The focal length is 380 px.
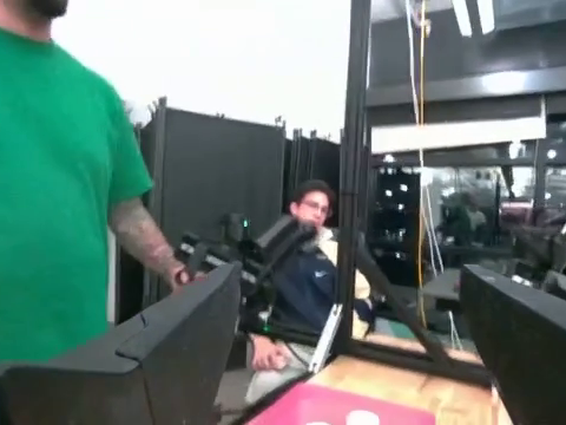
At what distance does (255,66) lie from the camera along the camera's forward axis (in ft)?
9.530

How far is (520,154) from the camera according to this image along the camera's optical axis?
10.146 feet

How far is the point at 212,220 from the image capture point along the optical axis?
2.396m

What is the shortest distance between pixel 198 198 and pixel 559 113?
2.918 metres

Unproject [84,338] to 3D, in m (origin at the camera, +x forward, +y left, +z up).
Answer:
(0.588, 0.289, -0.184)

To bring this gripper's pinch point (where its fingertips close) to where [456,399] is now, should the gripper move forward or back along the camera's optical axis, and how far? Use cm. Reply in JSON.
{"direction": "forward", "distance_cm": 51.0}

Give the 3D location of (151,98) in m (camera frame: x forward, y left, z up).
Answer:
(2.538, 0.833, 0.730)

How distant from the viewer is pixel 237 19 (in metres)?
2.876

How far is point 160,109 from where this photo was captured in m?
2.314

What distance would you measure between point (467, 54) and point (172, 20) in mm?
2437

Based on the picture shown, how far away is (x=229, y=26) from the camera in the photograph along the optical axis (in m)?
2.841

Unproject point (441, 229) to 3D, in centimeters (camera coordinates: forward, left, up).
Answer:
(343.4, -147.7, -15.9)

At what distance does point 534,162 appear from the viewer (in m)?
3.040

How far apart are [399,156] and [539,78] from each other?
1318mm

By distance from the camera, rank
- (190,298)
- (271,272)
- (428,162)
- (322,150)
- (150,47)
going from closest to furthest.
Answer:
(190,298), (271,272), (150,47), (322,150), (428,162)

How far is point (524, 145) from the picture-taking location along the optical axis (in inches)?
121.29

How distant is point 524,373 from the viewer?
0.247ft

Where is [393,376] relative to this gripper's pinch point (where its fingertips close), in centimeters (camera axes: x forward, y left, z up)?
(60.7, -19.1, -29.5)

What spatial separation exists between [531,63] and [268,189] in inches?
95.13

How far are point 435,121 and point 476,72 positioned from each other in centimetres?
52.6

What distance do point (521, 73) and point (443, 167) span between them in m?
0.988

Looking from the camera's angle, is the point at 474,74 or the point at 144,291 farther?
the point at 474,74

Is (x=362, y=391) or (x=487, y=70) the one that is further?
(x=487, y=70)

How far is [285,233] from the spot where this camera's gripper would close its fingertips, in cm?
68.9

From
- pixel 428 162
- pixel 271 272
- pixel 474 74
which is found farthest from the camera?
pixel 428 162

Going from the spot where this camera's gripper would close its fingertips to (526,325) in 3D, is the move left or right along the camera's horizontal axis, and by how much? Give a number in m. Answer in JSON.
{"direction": "right", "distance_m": 0.029}
